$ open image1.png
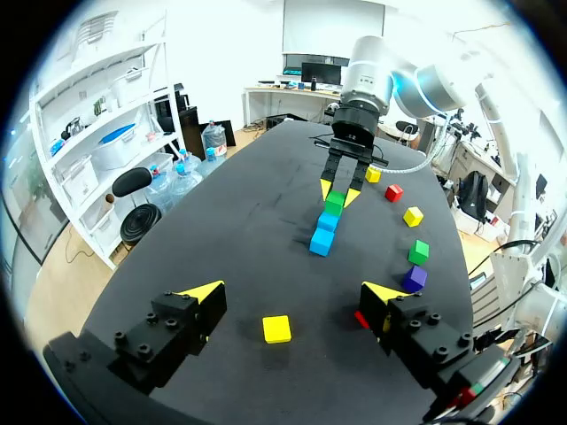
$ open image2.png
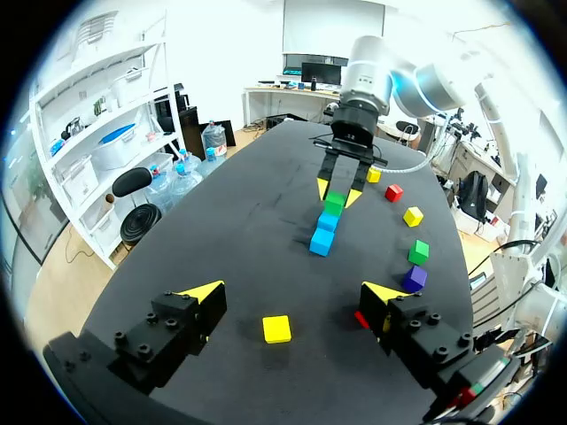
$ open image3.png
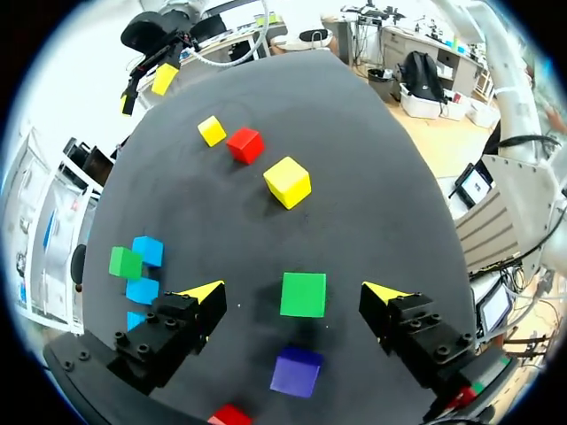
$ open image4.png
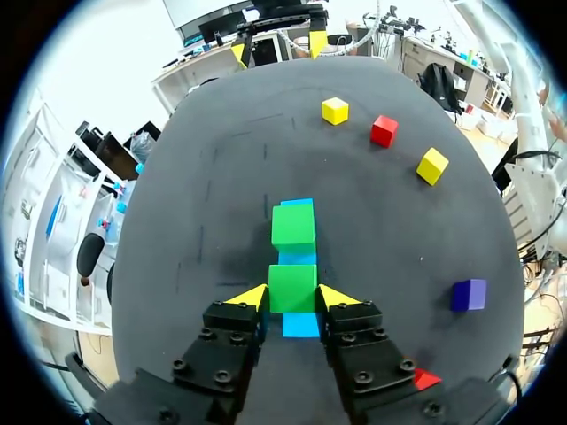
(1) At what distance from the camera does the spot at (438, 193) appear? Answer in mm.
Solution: 182 mm
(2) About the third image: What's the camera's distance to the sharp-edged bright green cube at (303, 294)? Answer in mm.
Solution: 116 mm
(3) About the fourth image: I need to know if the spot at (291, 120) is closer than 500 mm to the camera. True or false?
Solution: true
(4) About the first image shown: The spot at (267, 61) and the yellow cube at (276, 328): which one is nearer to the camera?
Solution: the yellow cube at (276, 328)
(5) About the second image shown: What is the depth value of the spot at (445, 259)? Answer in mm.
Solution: 287 mm
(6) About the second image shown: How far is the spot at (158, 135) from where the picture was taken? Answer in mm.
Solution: 1221 mm
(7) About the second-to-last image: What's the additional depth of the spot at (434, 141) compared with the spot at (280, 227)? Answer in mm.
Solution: 914 mm
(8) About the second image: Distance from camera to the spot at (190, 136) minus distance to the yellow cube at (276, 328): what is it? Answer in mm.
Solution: 1347 mm
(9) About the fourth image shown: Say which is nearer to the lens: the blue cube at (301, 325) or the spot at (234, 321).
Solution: the spot at (234, 321)
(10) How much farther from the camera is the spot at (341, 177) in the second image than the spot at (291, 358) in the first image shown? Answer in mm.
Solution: 285 mm
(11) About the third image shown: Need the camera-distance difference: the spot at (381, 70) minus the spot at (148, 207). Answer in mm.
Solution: 1014 mm
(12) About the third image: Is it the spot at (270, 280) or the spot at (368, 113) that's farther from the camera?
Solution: the spot at (368, 113)
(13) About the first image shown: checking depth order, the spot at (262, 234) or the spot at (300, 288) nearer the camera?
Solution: the spot at (300, 288)
